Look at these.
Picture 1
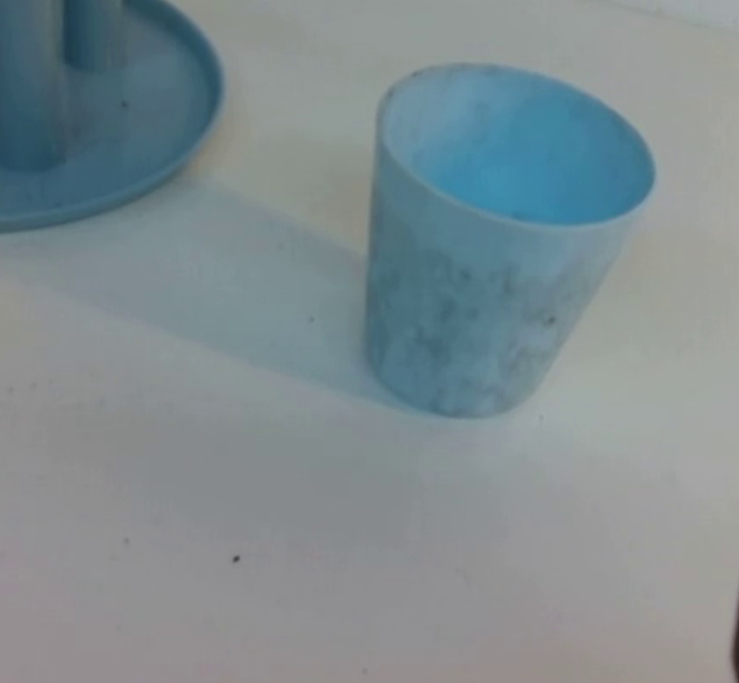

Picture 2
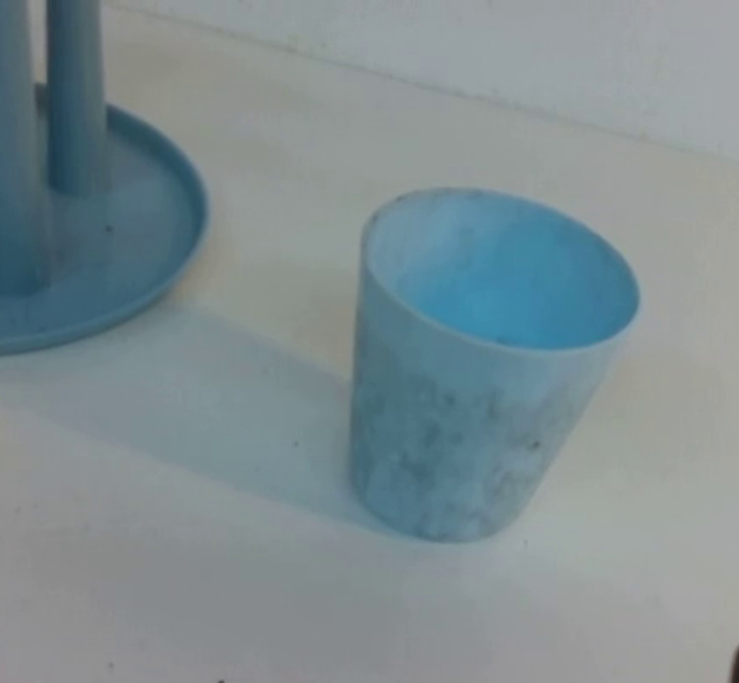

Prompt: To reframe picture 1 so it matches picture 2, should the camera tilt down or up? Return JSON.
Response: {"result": "up"}

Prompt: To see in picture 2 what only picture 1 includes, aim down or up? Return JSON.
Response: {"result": "down"}

